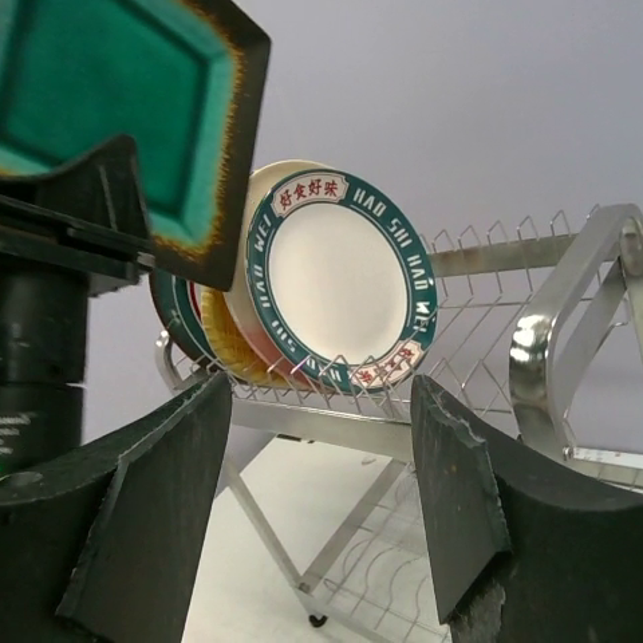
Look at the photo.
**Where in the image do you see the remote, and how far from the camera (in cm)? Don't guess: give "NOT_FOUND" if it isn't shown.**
NOT_FOUND

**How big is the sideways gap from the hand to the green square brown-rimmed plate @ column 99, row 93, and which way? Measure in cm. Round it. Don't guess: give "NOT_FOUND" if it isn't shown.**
Just about 14 centimeters left.

